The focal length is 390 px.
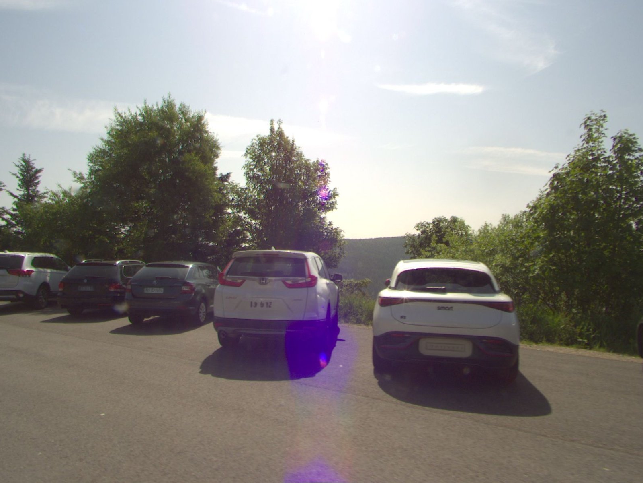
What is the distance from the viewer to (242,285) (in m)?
5.97

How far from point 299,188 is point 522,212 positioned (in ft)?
36.5

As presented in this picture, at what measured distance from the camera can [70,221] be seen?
62.3 ft

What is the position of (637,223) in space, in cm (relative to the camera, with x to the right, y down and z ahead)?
(830, -46, 1045)

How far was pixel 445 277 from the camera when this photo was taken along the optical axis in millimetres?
5073

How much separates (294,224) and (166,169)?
6218 millimetres

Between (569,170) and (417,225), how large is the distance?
340 inches

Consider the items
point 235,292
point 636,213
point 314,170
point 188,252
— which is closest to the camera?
point 235,292

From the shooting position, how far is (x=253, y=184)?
2068cm

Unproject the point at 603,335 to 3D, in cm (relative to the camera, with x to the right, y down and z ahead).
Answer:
(565, 181, 792)

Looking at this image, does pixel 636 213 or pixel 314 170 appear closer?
pixel 636 213

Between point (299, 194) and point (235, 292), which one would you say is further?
point (299, 194)

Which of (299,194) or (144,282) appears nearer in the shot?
(144,282)

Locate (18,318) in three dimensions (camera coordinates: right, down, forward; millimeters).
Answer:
(-7456, 1820, 9626)

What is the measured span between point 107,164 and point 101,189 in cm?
108

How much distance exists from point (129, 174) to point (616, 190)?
17298 mm

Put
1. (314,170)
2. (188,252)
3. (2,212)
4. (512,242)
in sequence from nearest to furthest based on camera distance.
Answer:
(512,242) → (188,252) → (314,170) → (2,212)

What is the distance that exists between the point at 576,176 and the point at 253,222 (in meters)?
15.0

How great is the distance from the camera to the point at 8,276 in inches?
436

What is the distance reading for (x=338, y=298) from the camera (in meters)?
9.67

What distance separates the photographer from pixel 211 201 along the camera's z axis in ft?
57.2

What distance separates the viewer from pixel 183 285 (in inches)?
341

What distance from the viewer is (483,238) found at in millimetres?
12162
